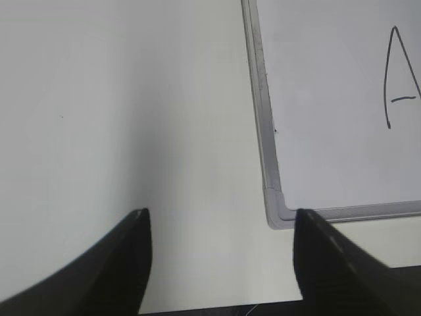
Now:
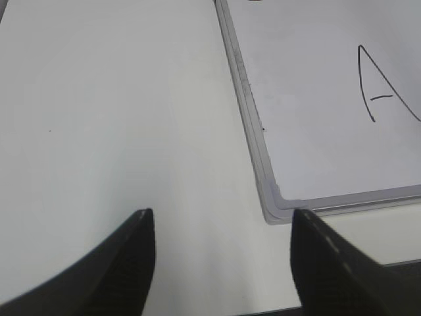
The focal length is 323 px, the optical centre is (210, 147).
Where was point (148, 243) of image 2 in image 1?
on the gripper
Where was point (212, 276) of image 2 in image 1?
[218, 274]
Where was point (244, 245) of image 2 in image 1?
[247, 248]
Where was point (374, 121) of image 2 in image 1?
[390, 127]
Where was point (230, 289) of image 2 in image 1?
[232, 286]
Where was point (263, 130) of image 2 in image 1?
[275, 131]
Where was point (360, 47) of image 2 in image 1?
[394, 29]
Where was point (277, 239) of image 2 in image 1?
[277, 245]
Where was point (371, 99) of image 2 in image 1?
[392, 101]
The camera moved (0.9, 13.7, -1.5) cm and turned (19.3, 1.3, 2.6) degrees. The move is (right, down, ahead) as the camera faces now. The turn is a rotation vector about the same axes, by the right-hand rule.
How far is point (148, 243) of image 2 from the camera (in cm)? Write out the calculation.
In image 1: it moves with the camera, so can't triangulate
Depth ≈ 11.3 cm
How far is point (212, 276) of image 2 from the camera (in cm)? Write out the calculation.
In image 1: (218, 274)
Lens distortion: small
With the camera's turn undone = (218, 274) rotated by (-19.3, -1.3, -2.6) degrees = (222, 425)
Parallax in y = 425 − 276 = 149 px
Pixels from centre = 425 − 147 = 278 px
Depth = (focal length × move down − pixels from centre × move ahead) ÷ parallax = (323 × 13.7 − 278 × (-1.5)) ÷ 149 = (4425.1 − (-417)) ÷ 149 = 4842.1 ÷ 149 = 32.5 cm
